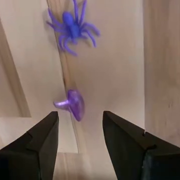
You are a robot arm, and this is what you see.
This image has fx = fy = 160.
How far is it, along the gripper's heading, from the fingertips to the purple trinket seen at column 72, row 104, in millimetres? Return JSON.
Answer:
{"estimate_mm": 12}
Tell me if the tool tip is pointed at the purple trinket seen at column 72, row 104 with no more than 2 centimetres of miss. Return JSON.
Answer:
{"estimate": true}
